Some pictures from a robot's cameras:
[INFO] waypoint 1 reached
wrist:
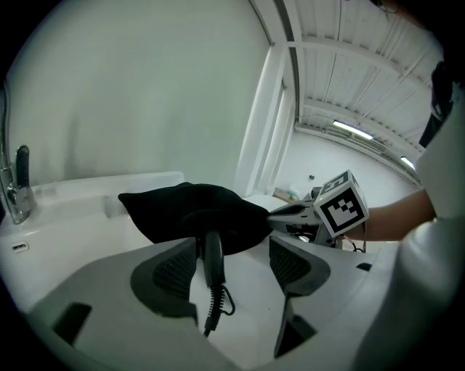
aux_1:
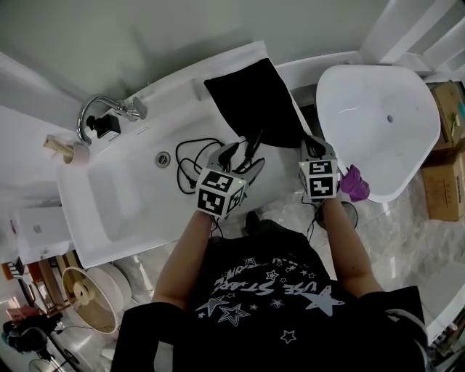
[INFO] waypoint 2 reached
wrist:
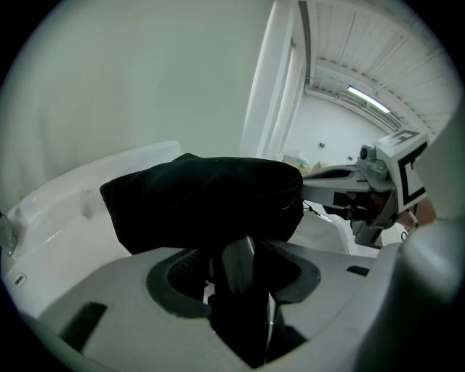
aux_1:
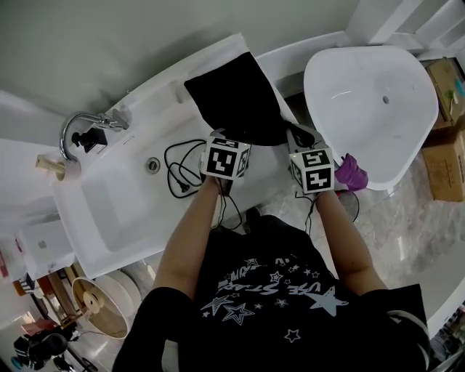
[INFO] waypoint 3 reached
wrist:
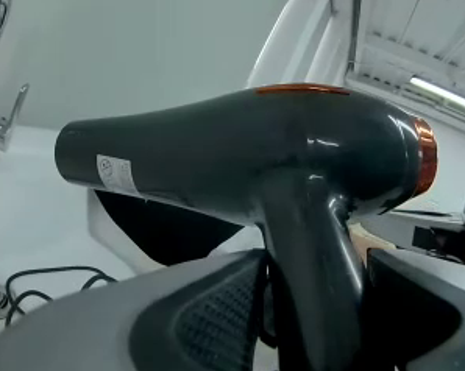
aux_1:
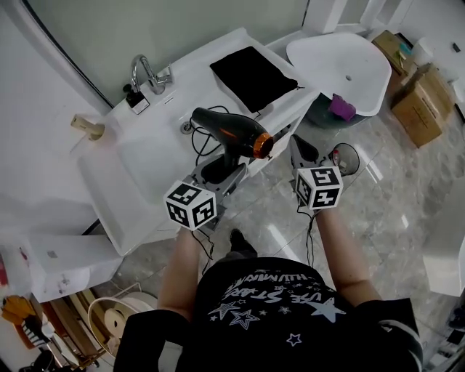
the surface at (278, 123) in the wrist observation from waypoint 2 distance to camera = 65.4 inches
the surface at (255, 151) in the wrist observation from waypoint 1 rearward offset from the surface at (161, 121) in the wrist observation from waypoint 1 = 28.0 inches
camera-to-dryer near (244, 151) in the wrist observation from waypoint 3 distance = 4.5 inches
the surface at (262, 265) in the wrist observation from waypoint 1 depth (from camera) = 6.8 inches
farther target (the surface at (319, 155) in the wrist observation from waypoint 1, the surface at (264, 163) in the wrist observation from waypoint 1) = the surface at (319, 155) in the wrist observation from waypoint 1
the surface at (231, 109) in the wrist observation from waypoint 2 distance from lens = 27.8 inches
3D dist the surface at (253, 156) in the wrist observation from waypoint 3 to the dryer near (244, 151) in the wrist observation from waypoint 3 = 0.2 inches
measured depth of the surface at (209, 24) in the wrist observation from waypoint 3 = 34.5 inches
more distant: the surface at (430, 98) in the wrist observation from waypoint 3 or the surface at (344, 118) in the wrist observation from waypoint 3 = the surface at (430, 98) in the wrist observation from waypoint 3
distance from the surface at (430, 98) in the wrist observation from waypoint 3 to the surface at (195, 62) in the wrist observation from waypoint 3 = 174.3 inches
